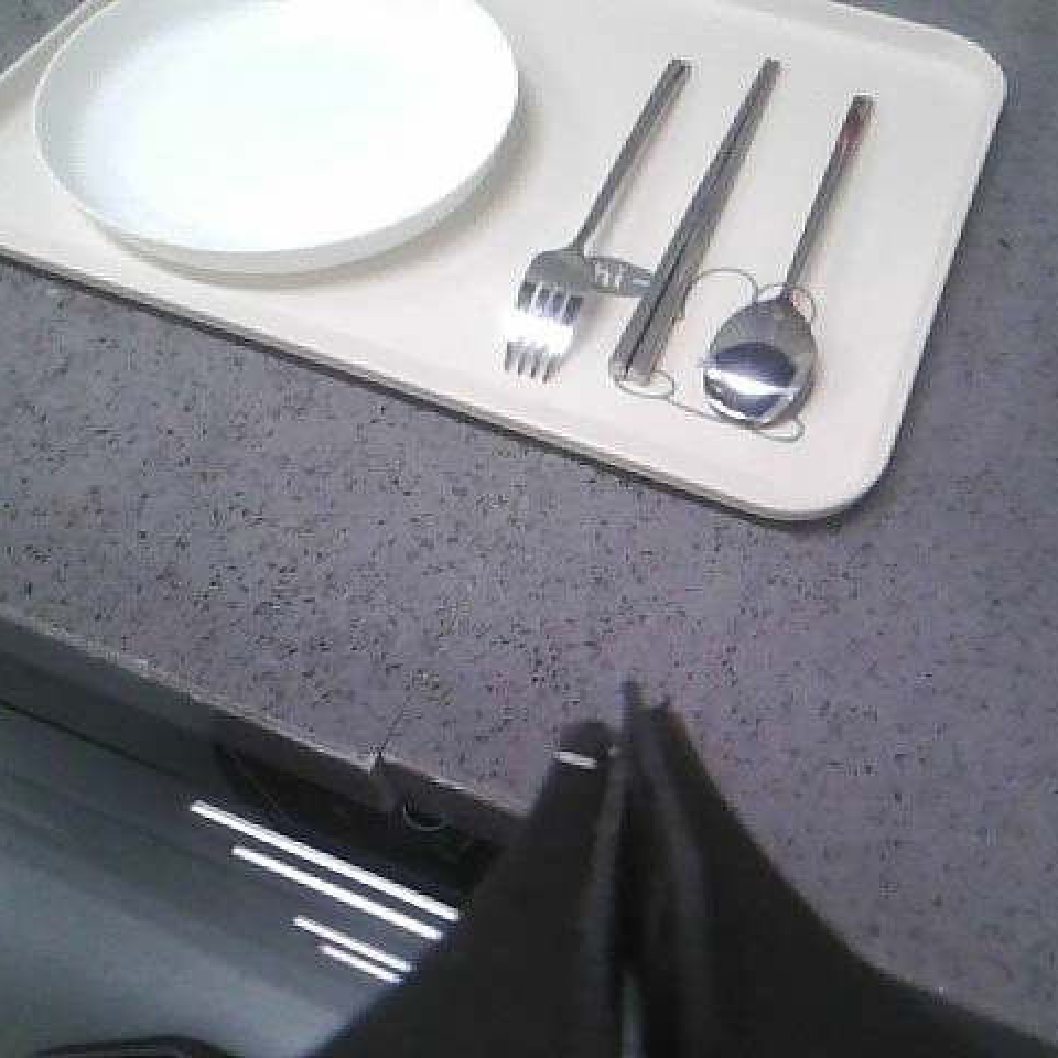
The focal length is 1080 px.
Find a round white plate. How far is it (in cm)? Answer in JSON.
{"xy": [278, 124], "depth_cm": 44.1}
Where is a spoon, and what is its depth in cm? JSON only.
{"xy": [774, 336], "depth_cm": 37.5}
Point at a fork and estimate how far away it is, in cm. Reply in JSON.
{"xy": [583, 241], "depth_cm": 40.9}
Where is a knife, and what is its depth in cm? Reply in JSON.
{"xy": [697, 217], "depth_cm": 41.9}
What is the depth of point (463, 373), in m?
0.377
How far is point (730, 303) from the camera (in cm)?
40.0
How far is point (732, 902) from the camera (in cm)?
7.8
